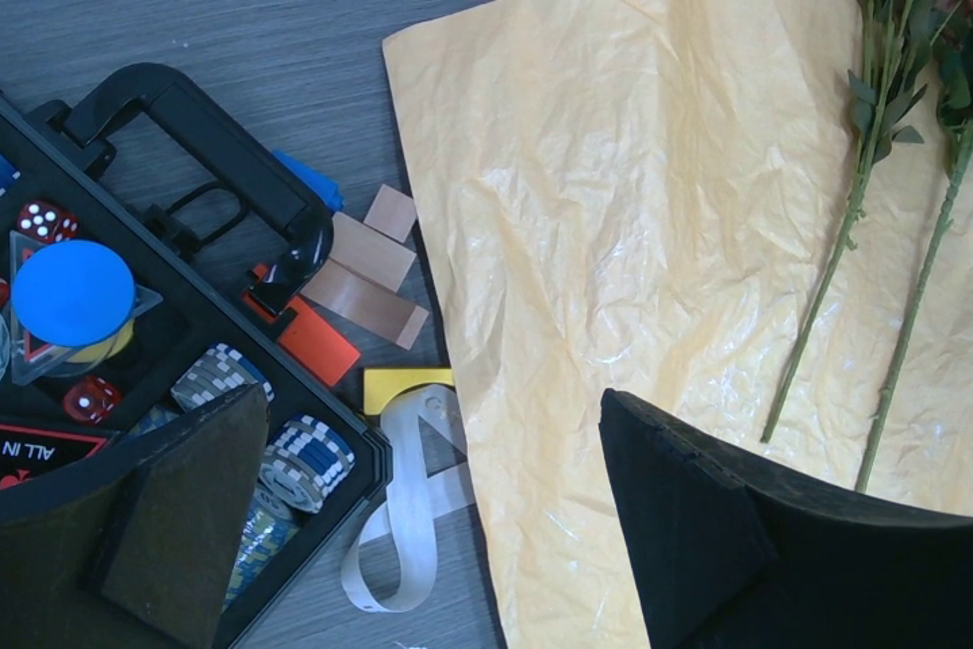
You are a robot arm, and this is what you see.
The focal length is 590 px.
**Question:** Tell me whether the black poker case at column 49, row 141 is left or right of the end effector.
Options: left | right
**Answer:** left

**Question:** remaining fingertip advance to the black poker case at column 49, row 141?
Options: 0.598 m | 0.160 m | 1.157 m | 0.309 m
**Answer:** 0.160 m

